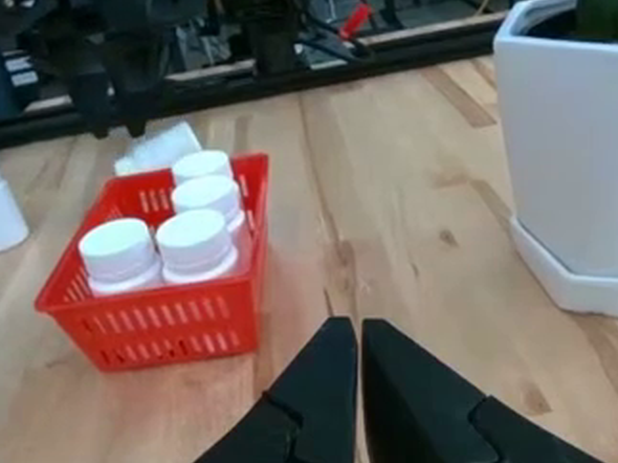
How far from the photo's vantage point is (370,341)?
0.093m

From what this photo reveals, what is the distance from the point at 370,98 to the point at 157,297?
412mm

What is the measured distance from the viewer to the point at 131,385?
331 millimetres

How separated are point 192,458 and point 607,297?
0.701 feet

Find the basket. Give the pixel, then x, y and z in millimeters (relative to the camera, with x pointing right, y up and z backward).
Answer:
[163,330], at (-74, -50, -317)

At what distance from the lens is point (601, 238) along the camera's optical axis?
29.2 centimetres

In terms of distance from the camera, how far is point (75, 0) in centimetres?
42.4

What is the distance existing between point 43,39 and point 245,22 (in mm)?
286

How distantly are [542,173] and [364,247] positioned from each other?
0.135 m

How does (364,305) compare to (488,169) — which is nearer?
(364,305)

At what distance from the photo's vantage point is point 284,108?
2.208 feet

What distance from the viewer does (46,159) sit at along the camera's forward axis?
665 mm

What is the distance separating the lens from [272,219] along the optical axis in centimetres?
46.4

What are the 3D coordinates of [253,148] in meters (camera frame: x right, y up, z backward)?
(-0.052, 0.078, -0.590)

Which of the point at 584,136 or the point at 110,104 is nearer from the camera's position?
the point at 584,136

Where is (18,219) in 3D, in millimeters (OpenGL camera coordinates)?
(-235, 10, -501)

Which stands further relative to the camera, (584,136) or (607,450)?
(584,136)

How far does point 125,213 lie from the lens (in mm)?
420
